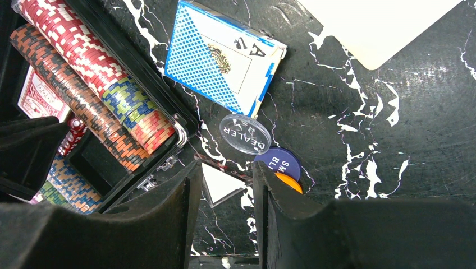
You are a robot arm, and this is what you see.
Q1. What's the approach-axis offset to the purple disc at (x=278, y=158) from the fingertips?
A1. 5.1 cm

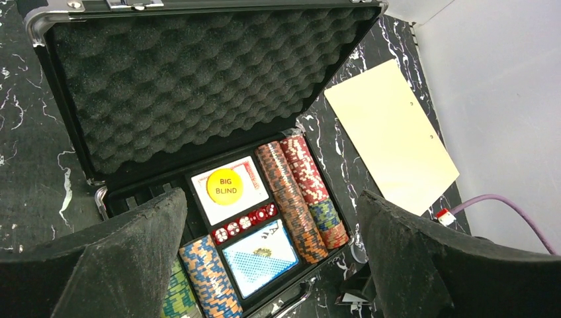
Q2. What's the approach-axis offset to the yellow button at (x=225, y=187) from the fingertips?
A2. 13.2 cm

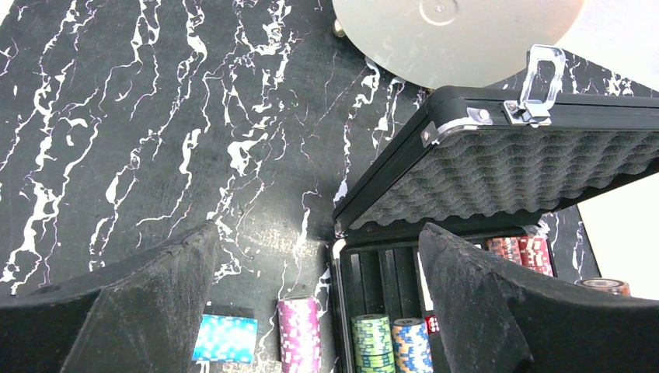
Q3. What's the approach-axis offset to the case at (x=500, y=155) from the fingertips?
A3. 9.8 cm

